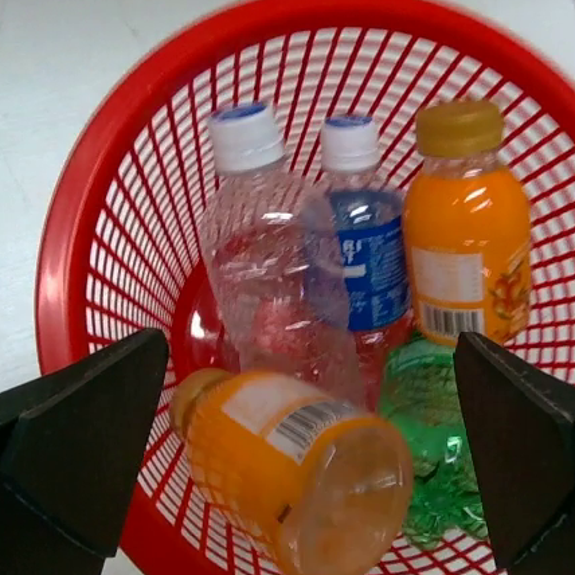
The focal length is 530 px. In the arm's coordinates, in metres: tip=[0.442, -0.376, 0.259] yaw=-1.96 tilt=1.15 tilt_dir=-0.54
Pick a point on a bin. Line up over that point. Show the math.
Bin: pixel (69, 211)
Going straight down, the gripper lands at: (217, 383)
Offset right in the image ≈ -0.073 m
Offset up in the image ≈ 0.046 m
Image right, in the arm's axes = (cos(yaw), sin(yaw)) = (cos(-1.96), sin(-1.96)) = (-0.379, -0.925)
Image up, in the arm's axes = (-sin(yaw), cos(yaw)) = (0.925, -0.379)
Move = offset right × image right + offset up × image up = -0.073 × (-0.379, -0.925) + 0.046 × (0.925, -0.379) = (0.070, 0.050) m
Goal = tip + move = (0.442, -0.376) + (0.070, 0.050) = (0.512, -0.326) m
Length of the move = √(0.070² + 0.050²) = 0.086 m
Lined up before the move (within 0.02 m)? 0.086 ≥ 0.02, so no
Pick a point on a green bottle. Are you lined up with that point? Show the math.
Green bottle: pixel (442, 419)
Going straight down, the gripper lands at: (217, 383)
Offset right in the image ≈ 0.089 m
Offset up in the image ≈ -0.023 m
Image right, in the arm's axes = (cos(yaw), sin(yaw)) = (cos(-1.96), sin(-1.96)) = (-0.379, -0.925)
Image up, in the arm's axes = (-sin(yaw), cos(yaw)) = (0.925, -0.379)
Move = offset right × image right + offset up × image up = 0.089 × (-0.379, -0.925) + (-0.023) × (0.925, -0.379) = (-0.055, -0.074) m
Goal = tip + move = (0.442, -0.376) + (-0.055, -0.074) = (0.387, -0.450) m
Length of the move = √((-0.055)² + (-0.074)²) = 0.092 m
Lined up (within 0.02 m)? 0.092 ≥ 0.02, so no
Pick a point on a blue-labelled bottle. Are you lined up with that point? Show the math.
Blue-labelled bottle: pixel (368, 251)
Going straight down, the gripper lands at: (217, 383)
Offset right in the image ≈ 0.059 m
Offset up in the image ≈ 0.061 m
Image right, in the arm's axes = (cos(yaw), sin(yaw)) = (cos(-1.96), sin(-1.96)) = (-0.379, -0.925)
Image up, in the arm's axes = (-sin(yaw), cos(yaw)) = (0.925, -0.379)
Move = offset right × image right + offset up × image up = 0.059 × (-0.379, -0.925) + 0.061 × (0.925, -0.379) = (0.034, -0.078) m
Goal = tip + move = (0.442, -0.376) + (0.034, -0.078) = (0.476, -0.454) m
Length of the move = √(0.034² + (-0.078)²) = 0.085 m
Lined up (within 0.02 m)? 0.085 ≥ 0.02, so no
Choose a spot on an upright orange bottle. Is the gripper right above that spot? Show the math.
Upright orange bottle: pixel (465, 245)
Going straight down, the gripper lands at: (217, 383)
Offset right in the image ≈ 0.091 m
Offset up in the image ≈ 0.056 m
Image right, in the arm's axes = (cos(yaw), sin(yaw)) = (cos(-1.96), sin(-1.96)) = (-0.379, -0.925)
Image up, in the arm's axes = (-sin(yaw), cos(yaw)) = (0.925, -0.379)
Move = offset right × image right + offset up × image up = 0.091 × (-0.379, -0.925) + 0.056 × (0.925, -0.379) = (0.017, -0.105) m
Goal = tip + move = (0.442, -0.376) + (0.017, -0.105) = (0.459, -0.481) m
Length of the move = √(0.017² + (-0.105)²) = 0.106 m
Lined up (within 0.02 m)? 0.106 ≥ 0.02, so no
